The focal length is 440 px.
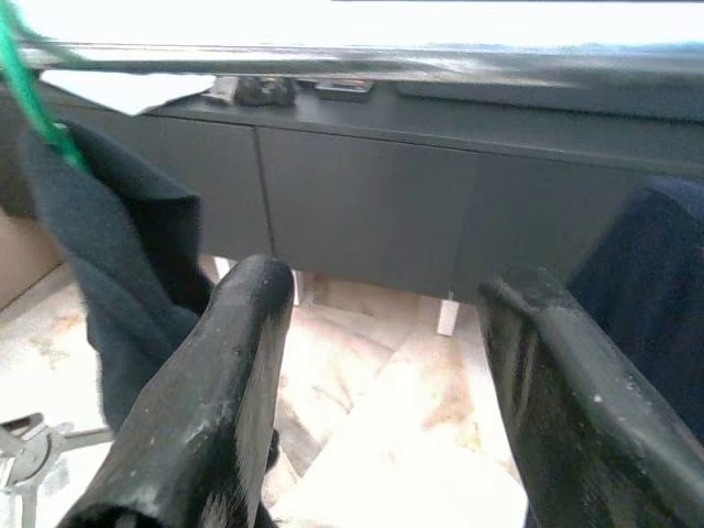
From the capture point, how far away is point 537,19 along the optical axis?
0.096 meters

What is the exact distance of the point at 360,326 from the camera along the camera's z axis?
1.074 m

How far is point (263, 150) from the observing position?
76.9 cm

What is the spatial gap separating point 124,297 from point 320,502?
2.357 feet

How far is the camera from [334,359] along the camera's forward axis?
39.39 inches

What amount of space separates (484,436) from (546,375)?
88.7cm

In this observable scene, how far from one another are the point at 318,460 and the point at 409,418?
0.660ft

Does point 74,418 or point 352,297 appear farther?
point 352,297

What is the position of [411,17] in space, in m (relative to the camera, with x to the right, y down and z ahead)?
(0.014, -0.059, 0.101)

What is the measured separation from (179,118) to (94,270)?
2.266ft

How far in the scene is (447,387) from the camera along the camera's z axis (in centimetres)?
94.7

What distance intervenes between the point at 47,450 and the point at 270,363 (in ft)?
2.223

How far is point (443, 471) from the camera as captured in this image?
0.811 meters

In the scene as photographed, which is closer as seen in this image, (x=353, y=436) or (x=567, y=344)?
(x=567, y=344)

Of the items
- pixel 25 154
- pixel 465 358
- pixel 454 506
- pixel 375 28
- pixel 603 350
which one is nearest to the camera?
pixel 603 350

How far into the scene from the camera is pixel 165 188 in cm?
20.3

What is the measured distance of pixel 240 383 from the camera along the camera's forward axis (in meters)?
0.060

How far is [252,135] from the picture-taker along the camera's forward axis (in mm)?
756

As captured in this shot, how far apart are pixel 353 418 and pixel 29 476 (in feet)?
1.759

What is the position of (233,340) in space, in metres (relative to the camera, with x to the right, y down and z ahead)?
(-0.017, 0.011, 0.065)

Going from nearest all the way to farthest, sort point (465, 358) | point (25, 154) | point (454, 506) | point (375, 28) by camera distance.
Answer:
point (375, 28)
point (25, 154)
point (454, 506)
point (465, 358)

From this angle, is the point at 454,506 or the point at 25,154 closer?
the point at 25,154

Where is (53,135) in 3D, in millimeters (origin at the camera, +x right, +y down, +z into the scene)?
(-118, -53, 171)
